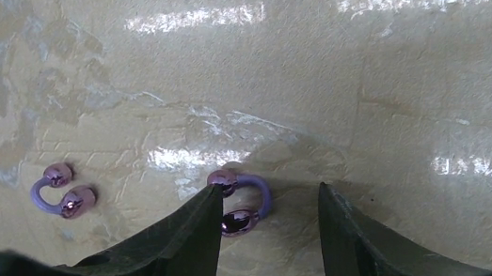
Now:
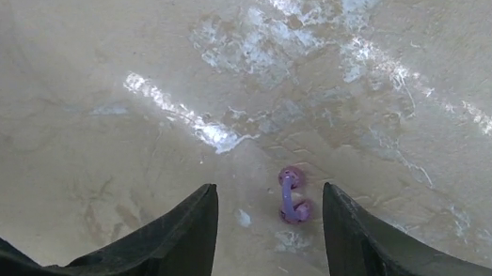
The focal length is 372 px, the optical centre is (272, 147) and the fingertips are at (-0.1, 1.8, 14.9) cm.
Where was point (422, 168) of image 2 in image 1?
[147, 91]
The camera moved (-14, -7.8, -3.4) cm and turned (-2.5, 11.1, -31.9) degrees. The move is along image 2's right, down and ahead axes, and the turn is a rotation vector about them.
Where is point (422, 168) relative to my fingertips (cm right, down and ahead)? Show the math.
Match in image 1: (147, 91)
Lens distortion: small
With the camera's turn undone = (147, 91) rotated by (2.5, -11.1, 31.9) degrees = (122, -14)
Disparity in x = 122 - 422 = -300 px
Pixels from centre = 122 - 272 = -150 px
Depth = (focal length * move right - pixels from centre * move ahead) / disparity = (372 * (-14) - (-150) * (-3.4)) / (-300) = (-5208 - 510) / (-300) = -5718 / (-300) = 19.1 cm
Right of the camera = (x - centre x) * depth / focal length = (422 - 272) * 19.1 / 372 = 7.7 cm
Down from the camera = (y - centre y) * depth / focal length = (168 - 147) * 19.1 / 372 = 1.1 cm
From the fingertips = (right, down, depth) - fingertips = (7.7, 1.1, 19.1) - (-0.1, 1.8, 14.9) = (7.8, -0.7, 4.2) cm
Between the fingers? no
